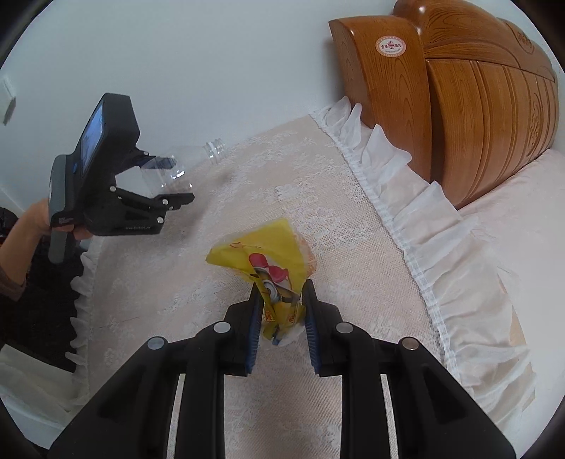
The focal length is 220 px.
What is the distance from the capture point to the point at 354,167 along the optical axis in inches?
10.94

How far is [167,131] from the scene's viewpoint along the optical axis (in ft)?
1.14

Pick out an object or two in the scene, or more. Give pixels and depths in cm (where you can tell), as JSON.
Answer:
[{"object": "lace-covered tabletop", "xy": [212, 282]}, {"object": "white wall", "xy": [212, 53], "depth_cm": 25.5}, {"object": "crumpled yellow snack wrapper", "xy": [265, 261], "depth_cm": 10.5}]

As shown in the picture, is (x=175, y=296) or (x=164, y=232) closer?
(x=175, y=296)

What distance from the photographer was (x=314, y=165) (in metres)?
0.31

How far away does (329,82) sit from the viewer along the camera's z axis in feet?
1.11

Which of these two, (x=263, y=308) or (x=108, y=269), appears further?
(x=108, y=269)

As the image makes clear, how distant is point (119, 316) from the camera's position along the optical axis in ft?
0.90

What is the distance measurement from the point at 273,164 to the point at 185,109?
0.20 metres

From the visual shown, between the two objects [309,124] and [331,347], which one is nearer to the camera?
[331,347]

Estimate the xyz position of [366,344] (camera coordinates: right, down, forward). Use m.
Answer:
(0.029, 0.038, 0.064)

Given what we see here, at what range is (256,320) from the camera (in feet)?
0.28

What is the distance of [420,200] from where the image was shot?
8.31 inches

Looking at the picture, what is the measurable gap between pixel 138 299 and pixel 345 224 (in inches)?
12.75

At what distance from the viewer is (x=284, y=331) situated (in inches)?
4.15

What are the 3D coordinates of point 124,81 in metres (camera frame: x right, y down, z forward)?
(-0.275, -0.265, 0.233)

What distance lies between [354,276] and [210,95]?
36.8 centimetres

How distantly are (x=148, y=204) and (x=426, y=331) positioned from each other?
29.3cm
